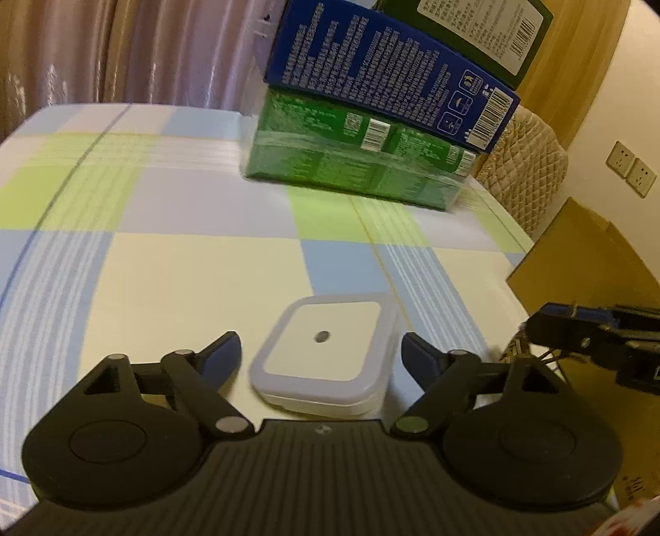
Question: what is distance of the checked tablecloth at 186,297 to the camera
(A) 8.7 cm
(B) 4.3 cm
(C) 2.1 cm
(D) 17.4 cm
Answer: (D)

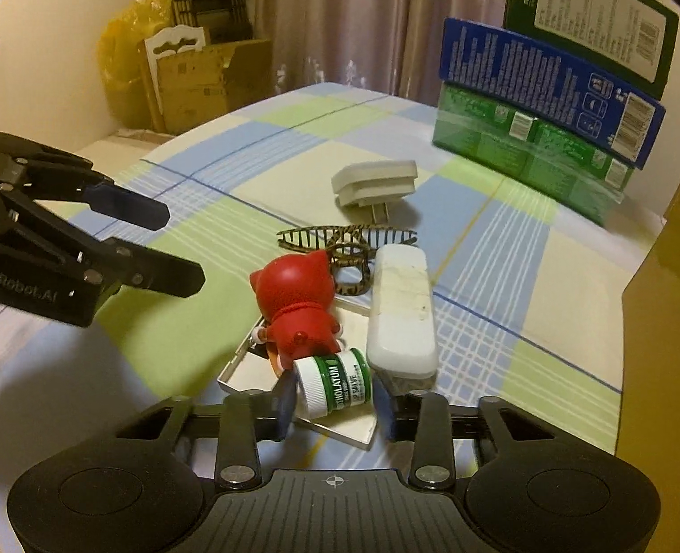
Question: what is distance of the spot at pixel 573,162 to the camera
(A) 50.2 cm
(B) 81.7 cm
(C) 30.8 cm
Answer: (C)

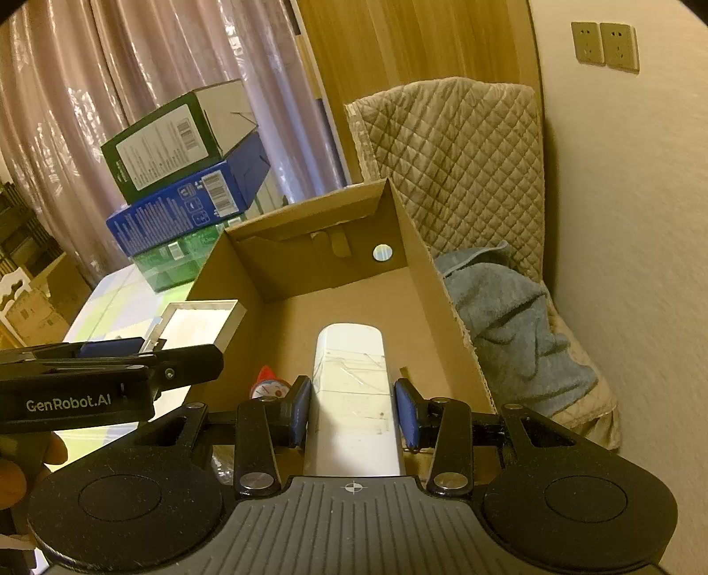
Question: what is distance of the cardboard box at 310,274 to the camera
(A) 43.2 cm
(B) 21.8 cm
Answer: (A)

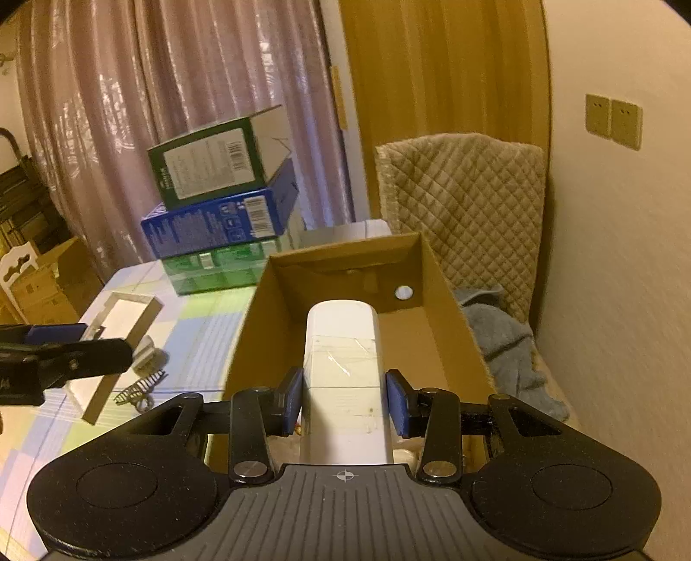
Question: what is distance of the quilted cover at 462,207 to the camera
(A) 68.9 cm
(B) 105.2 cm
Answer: (A)

